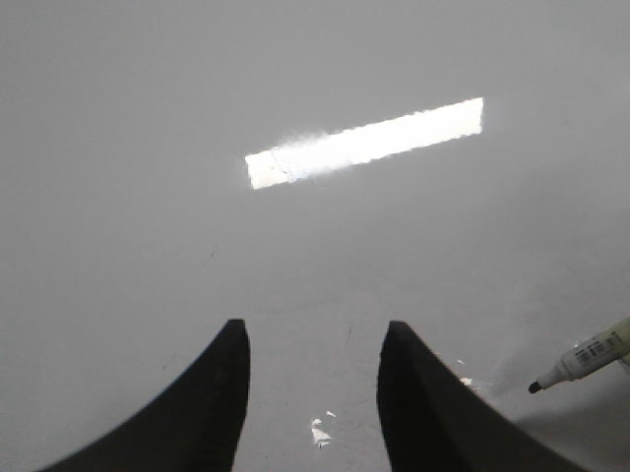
### What margin of depth does the spot at pixel (x=189, y=43) have over the spot at pixel (x=178, y=387), in centimetres?
30.3 centimetres

### What margin of depth does the spot at pixel (x=534, y=66) have over the spot at pixel (x=106, y=355), in centimetres?
9.9 centimetres

### What is the distance between the camera and the spot at pixel (x=262, y=262), in centimetres?
32.2 centimetres

### Tell me the distance between the camera and the spot at pixel (x=601, y=191). I need it in centimetres.
35.7 centimetres

### Please report the distance between the lens and the spot at pixel (x=176, y=84). I need it in centimetres.
37.0 centimetres

